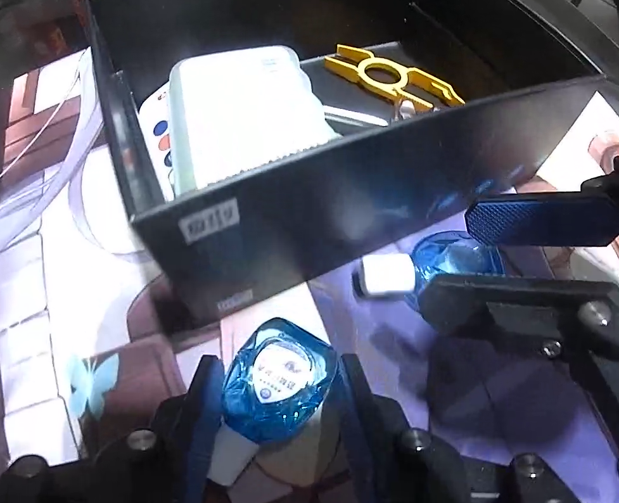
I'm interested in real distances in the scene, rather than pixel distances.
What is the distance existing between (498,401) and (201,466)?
4.22 inches

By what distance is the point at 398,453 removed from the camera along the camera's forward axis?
7.4cm

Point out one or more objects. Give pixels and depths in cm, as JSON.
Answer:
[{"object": "white case", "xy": [245, 117], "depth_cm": 11.9}, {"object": "black box", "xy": [346, 218], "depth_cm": 11.0}]

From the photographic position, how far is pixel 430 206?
0.439ft

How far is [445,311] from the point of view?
4.00 inches

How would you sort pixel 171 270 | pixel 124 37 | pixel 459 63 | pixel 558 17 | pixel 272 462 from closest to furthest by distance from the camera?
pixel 171 270 < pixel 272 462 < pixel 124 37 < pixel 459 63 < pixel 558 17

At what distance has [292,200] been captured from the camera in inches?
3.47

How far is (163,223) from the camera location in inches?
2.81

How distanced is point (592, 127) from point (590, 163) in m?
0.041

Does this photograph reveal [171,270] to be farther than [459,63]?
No

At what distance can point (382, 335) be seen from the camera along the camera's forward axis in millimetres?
134

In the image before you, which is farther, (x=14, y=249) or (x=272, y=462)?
(x=14, y=249)

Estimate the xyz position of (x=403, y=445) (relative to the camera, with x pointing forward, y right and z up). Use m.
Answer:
(0.074, 0.021, -0.041)

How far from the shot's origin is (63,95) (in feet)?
0.591

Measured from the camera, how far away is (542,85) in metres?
0.098

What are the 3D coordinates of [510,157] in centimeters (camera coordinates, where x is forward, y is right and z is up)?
(13.2, 7.7, 3.6)

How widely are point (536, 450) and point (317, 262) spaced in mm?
113

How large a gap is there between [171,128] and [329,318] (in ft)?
0.281
